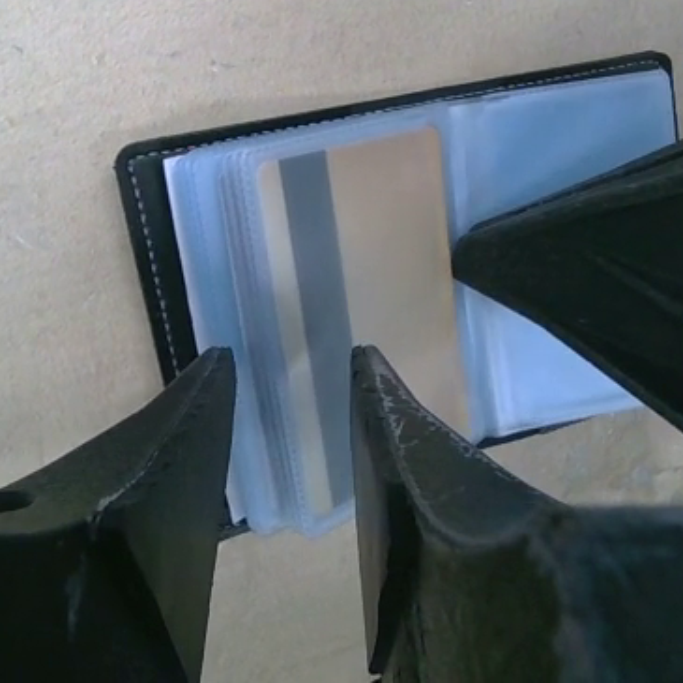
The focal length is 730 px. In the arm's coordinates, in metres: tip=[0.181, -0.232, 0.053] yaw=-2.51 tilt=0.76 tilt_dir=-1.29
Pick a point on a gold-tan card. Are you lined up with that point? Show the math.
Gold-tan card: pixel (369, 290)
Where the gripper would land if lowered straight down: (267, 338)
Offset right in the image ≈ 0.027 m
Offset up in the image ≈ 0.009 m
Image right, in the arm's axes = (cos(yaw), sin(yaw)) = (cos(-2.51), sin(-2.51)) = (-0.807, -0.590)
Image up, in the arm's axes = (-sin(yaw), cos(yaw)) = (0.590, -0.807)
Move = offset right · image right + offset up · image up = 0.027 · (-0.807, -0.590) + 0.009 · (0.590, -0.807) = (-0.016, -0.023) m
Goal = tip + move = (0.181, -0.232) + (-0.016, -0.023) = (0.165, -0.255) m
Length of the move = √((-0.016)² + (-0.023)²) = 0.028 m
Lined up (within 0.02 m)? 0.028 ≥ 0.02, so no
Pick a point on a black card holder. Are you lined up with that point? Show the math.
Black card holder: pixel (556, 150)
Where the gripper would land if lowered straight down: (267, 338)
Offset right in the image ≈ 0.083 m
Offset up in the image ≈ 0.044 m
Image right, in the arm's axes = (cos(yaw), sin(yaw)) = (cos(-2.51), sin(-2.51)) = (-0.807, -0.590)
Image up, in the arm's axes = (-sin(yaw), cos(yaw)) = (0.590, -0.807)
Move = offset right · image right + offset up · image up = 0.083 · (-0.807, -0.590) + 0.044 · (0.590, -0.807) = (-0.041, -0.084) m
Goal = tip + move = (0.181, -0.232) + (-0.041, -0.084) = (0.140, -0.316) m
Length of the move = √((-0.041)² + (-0.084)²) = 0.093 m
Lined up (within 0.02 m)? 0.093 ≥ 0.02, so no
